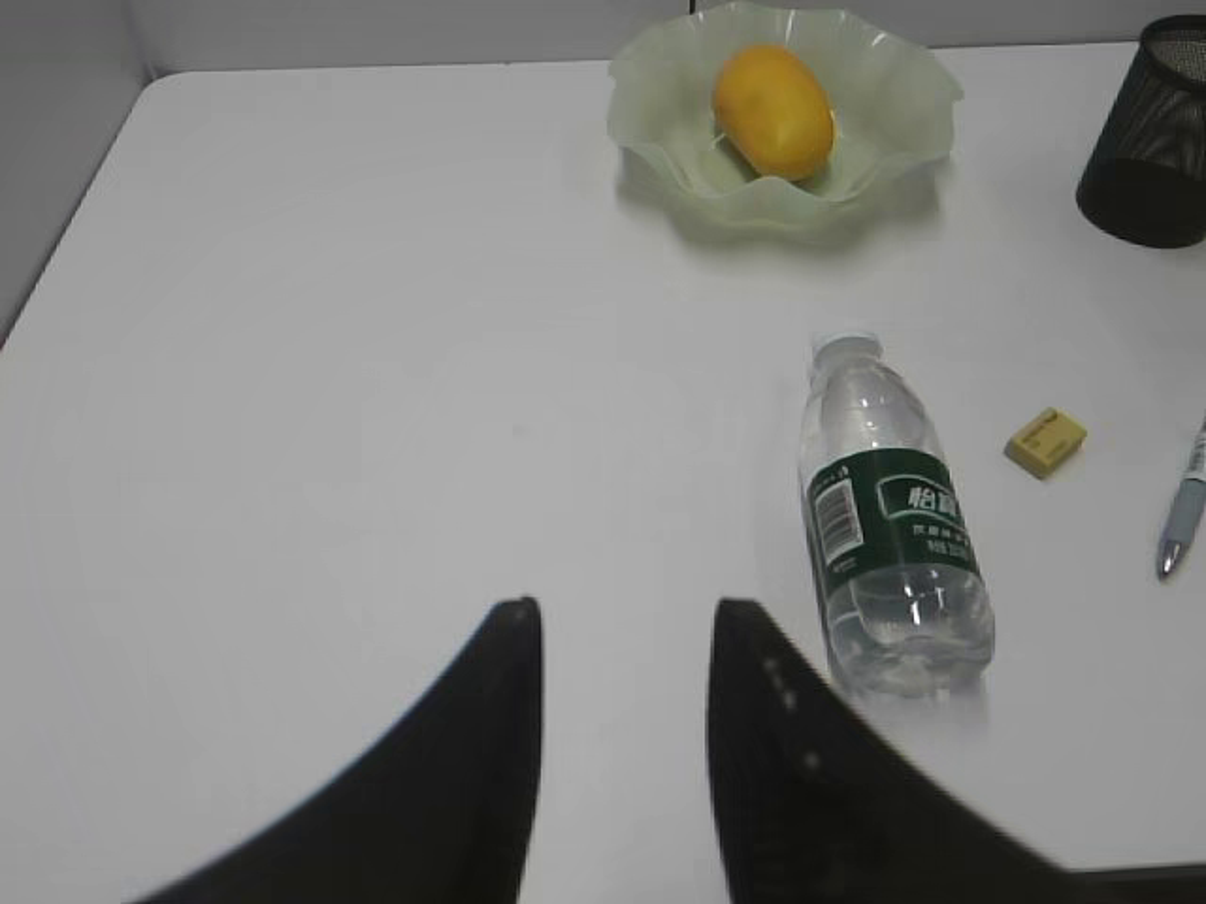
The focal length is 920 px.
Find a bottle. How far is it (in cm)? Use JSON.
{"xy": [907, 613], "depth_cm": 34.0}
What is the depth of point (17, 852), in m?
0.33
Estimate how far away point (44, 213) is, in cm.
54.7
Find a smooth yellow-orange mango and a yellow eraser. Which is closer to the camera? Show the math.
Smooth yellow-orange mango: pixel (767, 98), depth ≈ 55.7 cm
Yellow eraser: pixel (1041, 447), depth ≈ 43.5 cm
Compare the depths: 43.5 < 55.7
Answer: yellow eraser
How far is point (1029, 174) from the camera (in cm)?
59.1
